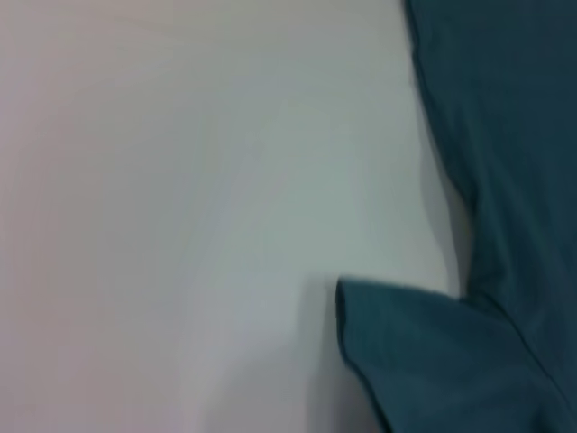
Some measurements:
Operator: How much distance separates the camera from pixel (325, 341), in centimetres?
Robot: 25.3 centimetres
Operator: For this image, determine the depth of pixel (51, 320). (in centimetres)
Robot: 22.8 centimetres
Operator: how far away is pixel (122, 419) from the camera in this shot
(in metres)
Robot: 0.214 metres
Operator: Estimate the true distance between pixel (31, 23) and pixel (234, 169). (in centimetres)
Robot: 14.5 centimetres
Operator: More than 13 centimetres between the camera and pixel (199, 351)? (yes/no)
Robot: Yes
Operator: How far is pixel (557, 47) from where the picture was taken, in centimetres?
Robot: 43.2 centimetres
